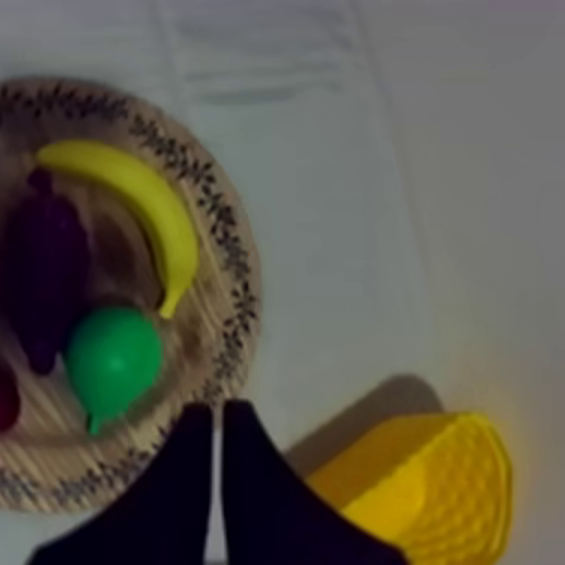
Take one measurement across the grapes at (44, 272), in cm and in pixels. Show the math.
True span ≈ 11.1 cm
Endpoints: (36, 371), (51, 190)
Span in the image = √((51 − 36)² + (371 − 190)²) = 182 px
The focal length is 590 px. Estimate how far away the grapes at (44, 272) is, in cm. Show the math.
Depth = focal length × true span / span in the image = 590 × 11.1 / 182 = 36.0 cm
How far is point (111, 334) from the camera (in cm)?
34.4
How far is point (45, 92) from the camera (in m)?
0.378
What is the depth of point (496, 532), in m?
0.477
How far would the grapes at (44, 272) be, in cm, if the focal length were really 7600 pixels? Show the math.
Depth = focal length × true span / span in the image = 7600 × 11.1 / 182 = 463.5 cm
